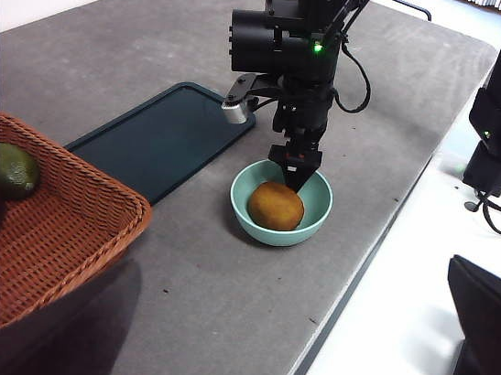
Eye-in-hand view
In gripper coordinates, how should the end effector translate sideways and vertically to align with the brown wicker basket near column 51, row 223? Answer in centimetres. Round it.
The gripper should go 28 cm left and 15 cm down.

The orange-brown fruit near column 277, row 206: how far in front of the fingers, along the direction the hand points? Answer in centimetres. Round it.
Around 34 cm forward.

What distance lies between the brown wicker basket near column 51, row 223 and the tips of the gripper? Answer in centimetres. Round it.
About 45 cm.

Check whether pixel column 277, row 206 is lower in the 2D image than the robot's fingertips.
No.

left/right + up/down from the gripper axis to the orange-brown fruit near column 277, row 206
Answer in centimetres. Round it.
Move 2 cm left and 14 cm down.

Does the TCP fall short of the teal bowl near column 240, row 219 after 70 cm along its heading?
No.

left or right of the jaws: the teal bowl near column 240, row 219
That's left.

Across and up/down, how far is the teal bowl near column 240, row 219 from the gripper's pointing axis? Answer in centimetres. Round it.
Aligning the claw with the teal bowl near column 240, row 219 in the gripper frame takes 6 cm left and 15 cm down.

